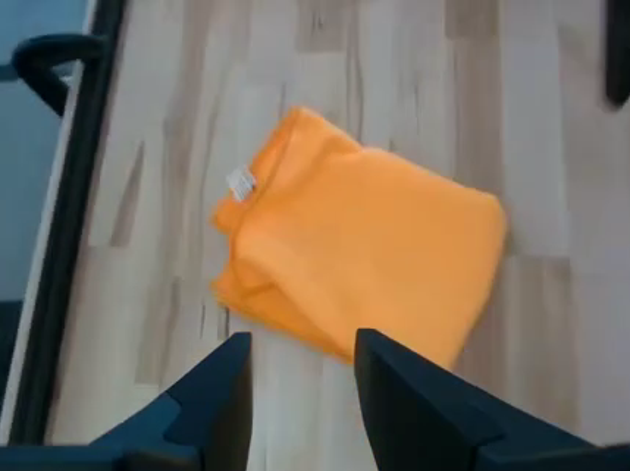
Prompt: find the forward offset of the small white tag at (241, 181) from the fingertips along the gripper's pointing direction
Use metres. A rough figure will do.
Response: 0.30 metres.

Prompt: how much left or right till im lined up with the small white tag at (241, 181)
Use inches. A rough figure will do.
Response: Left 1 inch.

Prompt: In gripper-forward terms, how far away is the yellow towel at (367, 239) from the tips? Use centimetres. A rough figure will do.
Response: 25 centimetres.

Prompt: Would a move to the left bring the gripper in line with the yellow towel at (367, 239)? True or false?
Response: False.

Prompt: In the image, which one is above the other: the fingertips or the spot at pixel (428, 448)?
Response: The fingertips appear above the spot at pixel (428, 448) in the image.

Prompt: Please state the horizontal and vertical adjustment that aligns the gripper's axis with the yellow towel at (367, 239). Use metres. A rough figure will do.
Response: Move 0.07 metres to the right and 0.05 metres down.

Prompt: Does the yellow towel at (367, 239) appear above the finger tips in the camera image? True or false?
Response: True.

